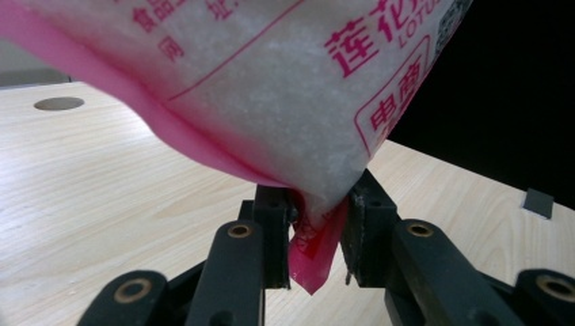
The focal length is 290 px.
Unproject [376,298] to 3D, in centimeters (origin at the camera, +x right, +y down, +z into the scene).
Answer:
(5.2, 7.8, 16.8)

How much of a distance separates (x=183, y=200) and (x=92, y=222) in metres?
0.06

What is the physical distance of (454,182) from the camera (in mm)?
298

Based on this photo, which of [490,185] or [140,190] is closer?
[140,190]

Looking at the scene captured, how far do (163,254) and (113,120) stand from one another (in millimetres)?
219

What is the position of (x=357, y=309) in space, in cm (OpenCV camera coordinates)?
(3.9, 8.0, 16.0)

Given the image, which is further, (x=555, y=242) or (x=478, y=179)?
(x=478, y=179)

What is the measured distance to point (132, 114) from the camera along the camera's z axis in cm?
34.7

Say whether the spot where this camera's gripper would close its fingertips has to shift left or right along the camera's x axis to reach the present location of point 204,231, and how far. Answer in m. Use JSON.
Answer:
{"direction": "left", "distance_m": 0.065}

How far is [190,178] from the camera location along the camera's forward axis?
247 mm

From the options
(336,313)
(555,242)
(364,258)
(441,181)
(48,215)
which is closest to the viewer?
(364,258)

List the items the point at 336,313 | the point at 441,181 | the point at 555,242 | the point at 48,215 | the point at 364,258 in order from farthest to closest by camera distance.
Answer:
the point at 441,181 → the point at 555,242 → the point at 48,215 → the point at 336,313 → the point at 364,258

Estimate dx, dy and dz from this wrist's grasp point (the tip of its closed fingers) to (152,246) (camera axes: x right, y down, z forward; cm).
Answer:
(-9.2, 4.5, 6.7)

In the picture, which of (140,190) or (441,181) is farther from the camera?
(441,181)

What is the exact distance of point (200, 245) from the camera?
184 mm

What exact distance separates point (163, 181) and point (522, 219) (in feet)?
1.01

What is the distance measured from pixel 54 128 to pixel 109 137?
0.195 ft

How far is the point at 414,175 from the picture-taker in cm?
29.9

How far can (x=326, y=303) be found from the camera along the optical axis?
0.527ft

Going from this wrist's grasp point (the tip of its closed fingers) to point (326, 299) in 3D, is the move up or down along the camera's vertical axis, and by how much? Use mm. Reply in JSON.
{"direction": "down", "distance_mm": 70}

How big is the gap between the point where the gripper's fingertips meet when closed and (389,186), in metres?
0.18

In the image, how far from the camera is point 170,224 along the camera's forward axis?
19.7 centimetres

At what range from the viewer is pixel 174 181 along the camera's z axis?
24.0 centimetres

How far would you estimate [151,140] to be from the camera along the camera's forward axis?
29.8 centimetres

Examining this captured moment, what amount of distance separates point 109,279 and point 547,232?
1.062ft

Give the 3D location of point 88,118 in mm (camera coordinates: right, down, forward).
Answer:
(-219, -48, 324)

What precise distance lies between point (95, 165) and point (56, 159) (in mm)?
34
